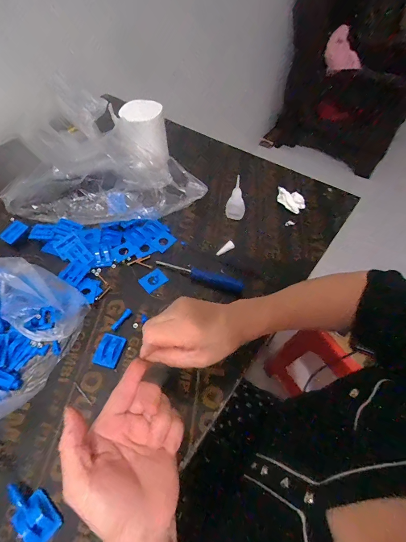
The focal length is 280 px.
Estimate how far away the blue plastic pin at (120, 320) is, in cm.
42.3
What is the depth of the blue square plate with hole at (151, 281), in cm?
46.2
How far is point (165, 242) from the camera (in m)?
0.509
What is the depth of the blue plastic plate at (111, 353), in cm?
39.4
